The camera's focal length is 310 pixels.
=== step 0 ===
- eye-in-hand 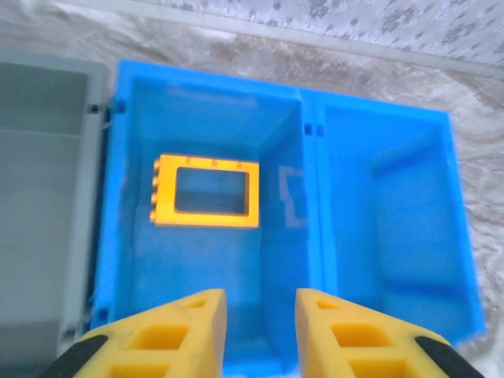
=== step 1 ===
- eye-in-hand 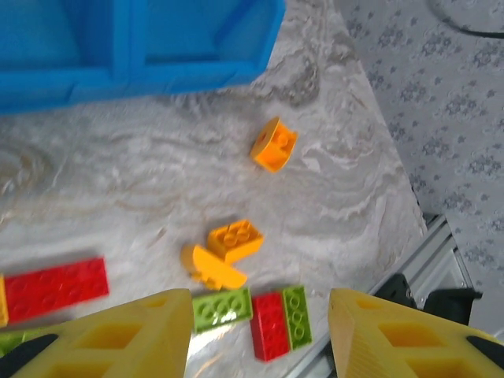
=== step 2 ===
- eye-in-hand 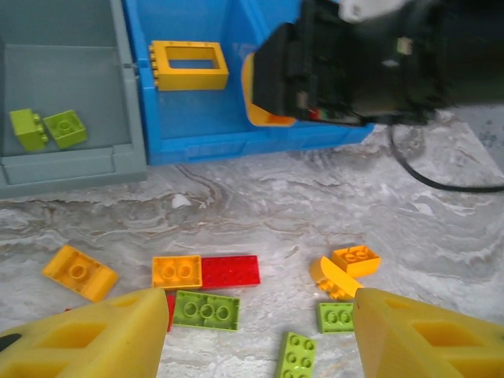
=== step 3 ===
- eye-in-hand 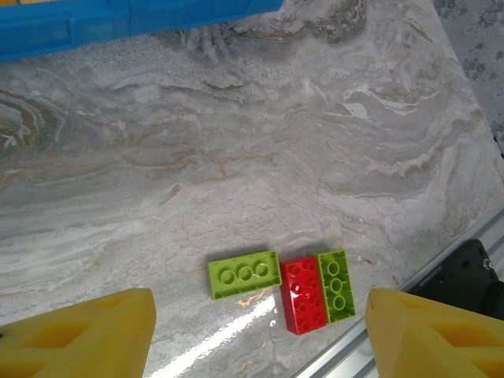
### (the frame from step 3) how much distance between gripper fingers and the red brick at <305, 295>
19.9 cm.

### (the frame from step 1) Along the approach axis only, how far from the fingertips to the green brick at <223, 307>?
15.6 cm.

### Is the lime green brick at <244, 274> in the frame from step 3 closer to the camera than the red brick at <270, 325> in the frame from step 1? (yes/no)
Yes.

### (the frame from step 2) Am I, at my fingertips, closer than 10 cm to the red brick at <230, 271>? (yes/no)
No.

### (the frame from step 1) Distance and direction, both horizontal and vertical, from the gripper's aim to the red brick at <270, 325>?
1.2 cm right / 19.2 cm down.

